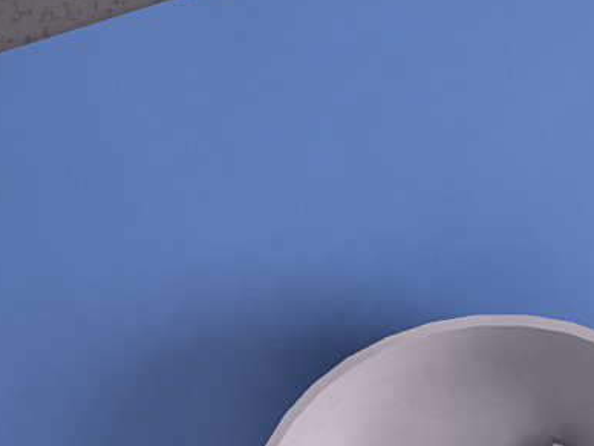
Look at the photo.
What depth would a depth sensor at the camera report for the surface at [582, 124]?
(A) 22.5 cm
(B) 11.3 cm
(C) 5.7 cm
A
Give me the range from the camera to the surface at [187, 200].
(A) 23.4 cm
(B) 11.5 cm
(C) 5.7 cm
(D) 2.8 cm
A
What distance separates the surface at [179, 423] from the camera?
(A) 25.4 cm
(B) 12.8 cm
A
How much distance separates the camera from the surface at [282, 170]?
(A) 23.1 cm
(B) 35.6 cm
A
